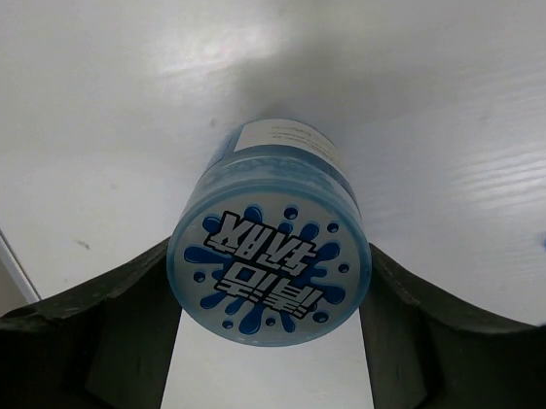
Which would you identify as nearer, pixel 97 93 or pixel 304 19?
pixel 304 19

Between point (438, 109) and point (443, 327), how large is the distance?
0.151 m

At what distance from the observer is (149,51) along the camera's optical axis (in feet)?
0.613

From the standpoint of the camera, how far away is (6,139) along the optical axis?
211 mm

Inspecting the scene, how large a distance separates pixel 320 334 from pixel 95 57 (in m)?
0.167

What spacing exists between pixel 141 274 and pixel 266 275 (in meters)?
0.035

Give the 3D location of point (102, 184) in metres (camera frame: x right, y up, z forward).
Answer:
(-0.096, 0.012, 0.219)

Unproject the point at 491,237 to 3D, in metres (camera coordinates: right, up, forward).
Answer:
(0.129, -0.019, 0.219)

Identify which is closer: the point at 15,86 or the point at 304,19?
the point at 304,19

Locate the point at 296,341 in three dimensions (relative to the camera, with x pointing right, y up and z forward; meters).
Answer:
(0.008, -0.045, 0.126)

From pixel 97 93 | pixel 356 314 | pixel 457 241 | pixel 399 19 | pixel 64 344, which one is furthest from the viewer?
pixel 356 314

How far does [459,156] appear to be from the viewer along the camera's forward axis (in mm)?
199

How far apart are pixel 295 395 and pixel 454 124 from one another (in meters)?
0.222

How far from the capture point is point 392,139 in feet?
0.648

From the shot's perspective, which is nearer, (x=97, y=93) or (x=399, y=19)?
(x=399, y=19)

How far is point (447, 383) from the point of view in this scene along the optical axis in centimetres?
6.5

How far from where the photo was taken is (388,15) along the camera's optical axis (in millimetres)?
173

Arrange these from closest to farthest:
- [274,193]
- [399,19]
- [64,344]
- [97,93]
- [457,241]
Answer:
[64,344], [274,193], [399,19], [97,93], [457,241]

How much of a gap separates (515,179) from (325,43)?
0.127m

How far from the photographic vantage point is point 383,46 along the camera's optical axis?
0.179 meters

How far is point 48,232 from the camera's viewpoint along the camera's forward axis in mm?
236

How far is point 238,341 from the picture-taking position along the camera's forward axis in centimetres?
12.7

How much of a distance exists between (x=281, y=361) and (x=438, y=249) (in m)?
0.135
